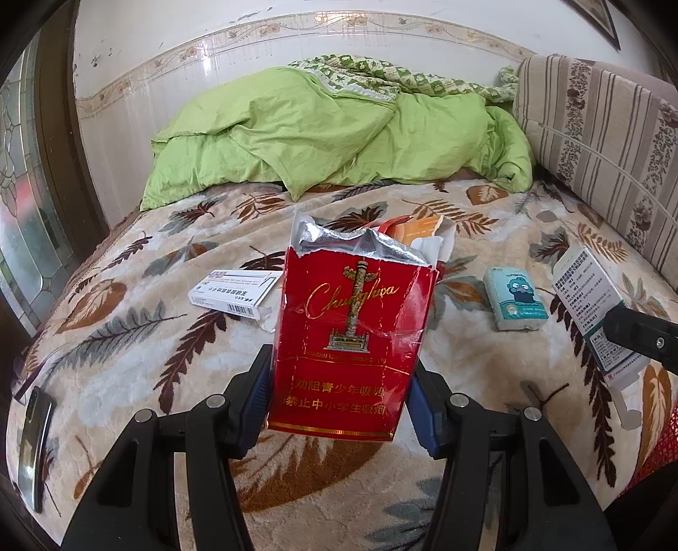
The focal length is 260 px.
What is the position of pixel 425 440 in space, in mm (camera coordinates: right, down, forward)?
(28, 51, 70)

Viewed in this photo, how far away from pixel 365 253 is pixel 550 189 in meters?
0.797

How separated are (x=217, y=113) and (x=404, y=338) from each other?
63.8 centimetres

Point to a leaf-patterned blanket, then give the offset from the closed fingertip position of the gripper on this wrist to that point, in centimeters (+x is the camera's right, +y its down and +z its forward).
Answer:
(126, 331), offset (-24.7, 2.2, 9.7)

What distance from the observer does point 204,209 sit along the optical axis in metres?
0.496

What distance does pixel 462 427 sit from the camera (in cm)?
6.2

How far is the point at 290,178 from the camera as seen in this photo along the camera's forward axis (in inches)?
19.17

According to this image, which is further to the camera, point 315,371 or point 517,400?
point 517,400

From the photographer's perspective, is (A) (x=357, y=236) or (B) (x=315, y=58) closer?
(A) (x=357, y=236)

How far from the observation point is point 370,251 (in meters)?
0.086

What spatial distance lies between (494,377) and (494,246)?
0.221m

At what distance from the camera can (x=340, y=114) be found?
50.6 cm

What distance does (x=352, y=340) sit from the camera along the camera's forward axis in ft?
0.296

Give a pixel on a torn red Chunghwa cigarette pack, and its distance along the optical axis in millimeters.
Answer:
(351, 334), 90 millimeters

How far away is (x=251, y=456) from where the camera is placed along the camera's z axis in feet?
0.442

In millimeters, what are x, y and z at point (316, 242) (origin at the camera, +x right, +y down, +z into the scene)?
(-7, -13, 82)

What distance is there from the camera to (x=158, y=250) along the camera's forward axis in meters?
0.396

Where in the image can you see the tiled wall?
[148, 88]

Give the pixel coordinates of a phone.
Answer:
(36, 444)

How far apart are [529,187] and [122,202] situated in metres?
1.455

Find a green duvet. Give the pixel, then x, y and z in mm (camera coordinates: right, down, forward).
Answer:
(339,135), at (2, -310, 491)

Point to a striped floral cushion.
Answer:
(601, 140)

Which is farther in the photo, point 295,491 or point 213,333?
point 213,333
